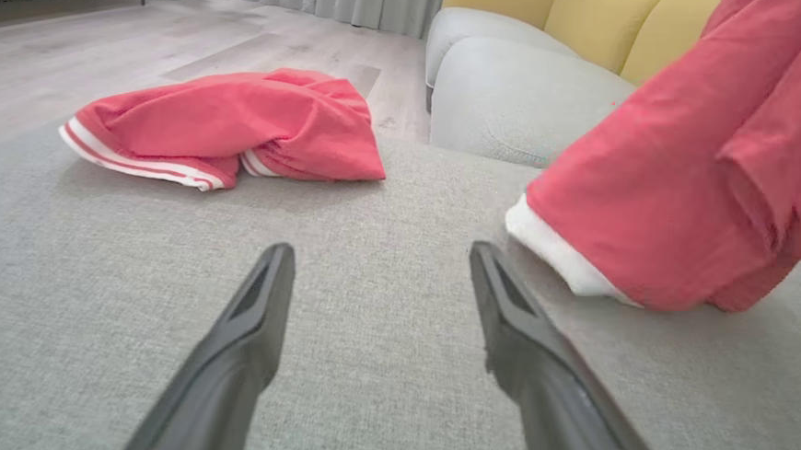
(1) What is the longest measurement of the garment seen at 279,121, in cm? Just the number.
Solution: 20.3
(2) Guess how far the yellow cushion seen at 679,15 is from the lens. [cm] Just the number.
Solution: 129.3
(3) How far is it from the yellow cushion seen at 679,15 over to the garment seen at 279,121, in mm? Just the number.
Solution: 1479
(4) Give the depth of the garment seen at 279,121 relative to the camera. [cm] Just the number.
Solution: 29.4
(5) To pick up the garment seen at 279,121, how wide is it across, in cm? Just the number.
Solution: 7.4
